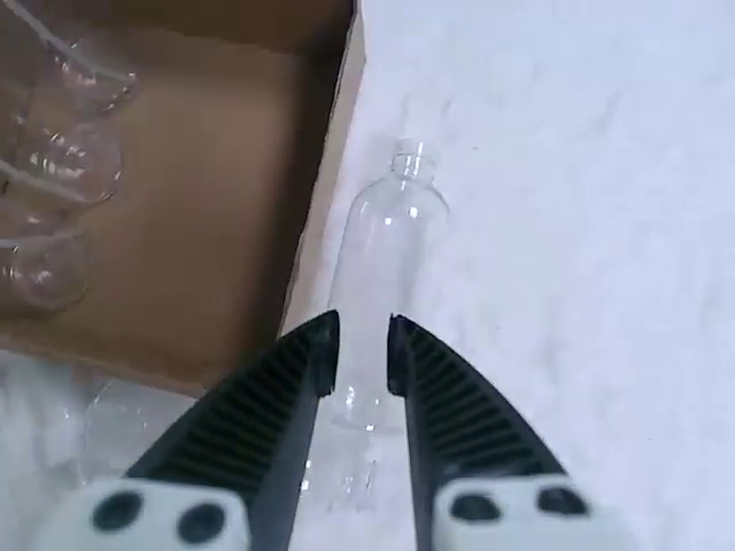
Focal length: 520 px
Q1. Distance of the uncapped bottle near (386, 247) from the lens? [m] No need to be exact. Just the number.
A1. 0.23

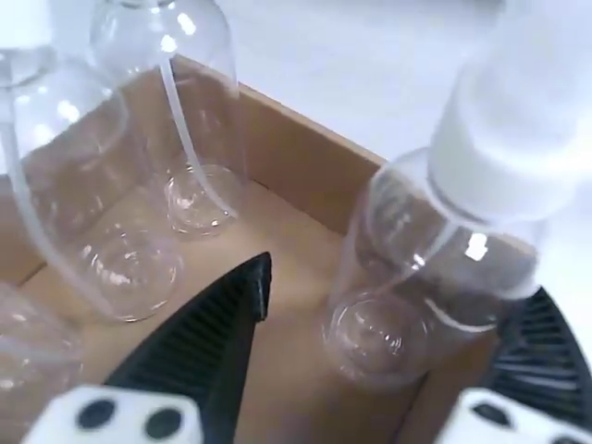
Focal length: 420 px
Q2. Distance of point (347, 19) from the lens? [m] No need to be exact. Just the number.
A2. 0.28

